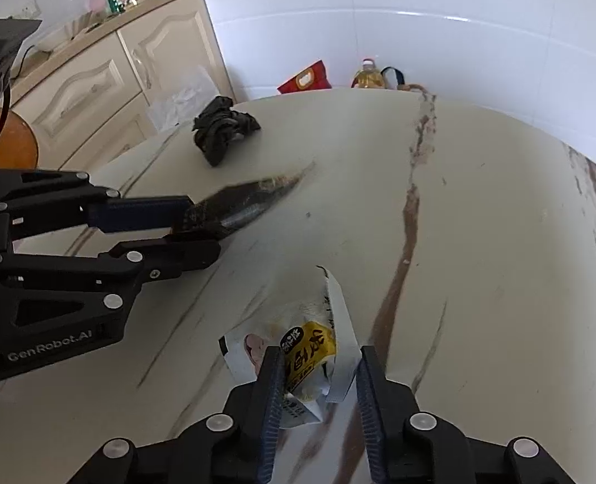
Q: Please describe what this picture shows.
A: Black robotic grippers are positioned over a pale, brown-veined table, with one at a crumpled white and yellow wrapper and another beside a dark, crumpled item, while cream cabinets and a white tiled wall stand in the background.
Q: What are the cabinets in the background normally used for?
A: Cabinets are normally used for storing household items.
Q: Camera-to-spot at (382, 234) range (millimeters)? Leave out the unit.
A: 158
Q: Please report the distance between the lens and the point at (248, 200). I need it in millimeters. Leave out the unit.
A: 187
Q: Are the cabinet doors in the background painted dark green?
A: No, they are cream-coloured.
